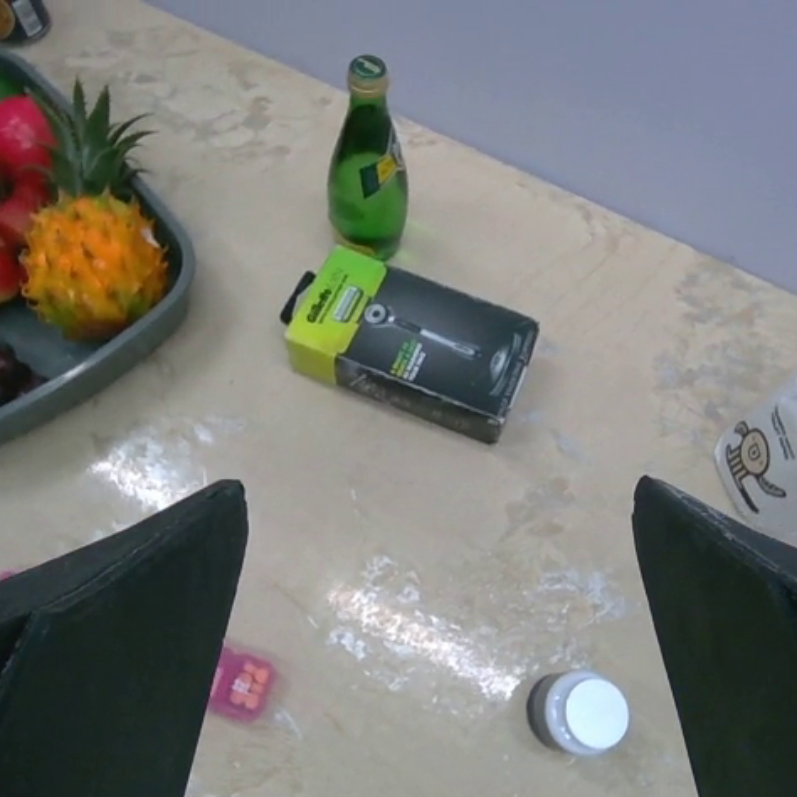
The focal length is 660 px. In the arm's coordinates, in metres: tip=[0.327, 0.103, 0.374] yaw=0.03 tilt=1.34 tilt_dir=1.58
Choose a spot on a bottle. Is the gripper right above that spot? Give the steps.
Bottle: pixel (367, 175)
Going straight down, the gripper lands at: (397, 664)
Error right in the picture ≈ -0.039 m
Error up in the picture ≈ 0.338 m
Picture right, in the arm's axes = (cos(yaw), sin(yaw)) = (cos(0.03), sin(0.03)) = (1.000, 0.030)
Picture up, in the arm's axes = (-sin(yaw), cos(yaw)) = (-0.030, 1.000)
Move = error right × picture right + error up × picture up = -0.039 × (1.000, 0.030) + 0.338 × (-0.030, 1.000) = (-0.049, 0.337) m
New position = tip + move = (0.327, 0.103) + (-0.049, 0.337) = (0.278, 0.440) m
Length of the move = √((-0.049)² + 0.337²) = 0.341 m
Lined up (within 0.02 m)? 0.341 ≥ 0.02, so no
